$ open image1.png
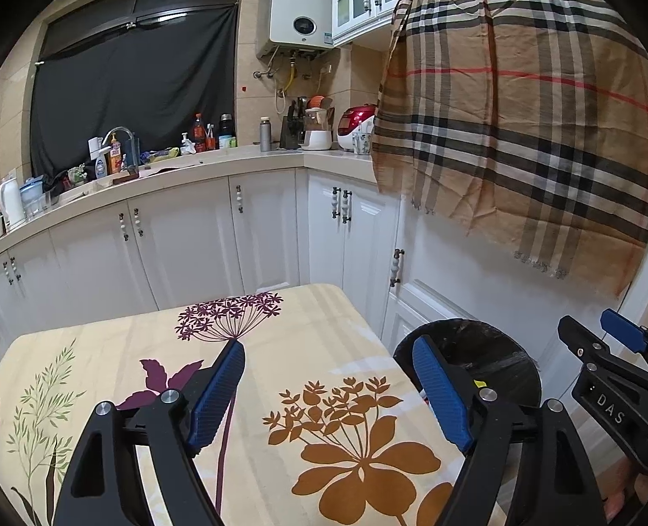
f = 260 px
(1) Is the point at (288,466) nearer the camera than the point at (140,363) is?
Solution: yes
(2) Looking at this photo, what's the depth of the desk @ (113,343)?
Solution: approx. 11.3 inches
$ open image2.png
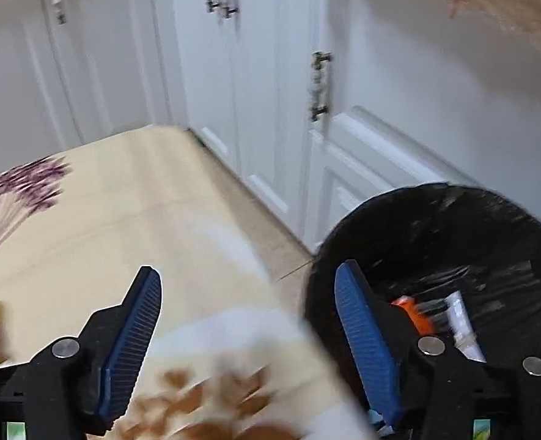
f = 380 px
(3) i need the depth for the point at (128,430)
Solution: approx. 5.3 inches
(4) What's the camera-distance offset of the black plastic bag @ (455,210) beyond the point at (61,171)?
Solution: approx. 3.8 inches
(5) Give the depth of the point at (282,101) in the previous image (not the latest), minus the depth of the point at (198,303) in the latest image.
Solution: 47.1 inches
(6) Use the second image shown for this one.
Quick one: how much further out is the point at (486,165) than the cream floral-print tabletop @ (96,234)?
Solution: approx. 6.8 inches
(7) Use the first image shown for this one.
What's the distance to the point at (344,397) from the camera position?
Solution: approx. 9.5 inches
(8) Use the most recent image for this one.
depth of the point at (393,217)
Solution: approx. 13.7 inches
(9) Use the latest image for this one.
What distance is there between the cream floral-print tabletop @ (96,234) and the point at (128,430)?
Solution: approx. 4.7 inches
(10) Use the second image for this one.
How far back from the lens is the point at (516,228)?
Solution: approx. 12.5 inches
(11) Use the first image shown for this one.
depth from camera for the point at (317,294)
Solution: approx. 16.1 inches
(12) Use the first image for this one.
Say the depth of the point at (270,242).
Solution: approx. 46.3 inches
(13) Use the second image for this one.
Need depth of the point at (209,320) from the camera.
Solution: approx. 6.8 inches
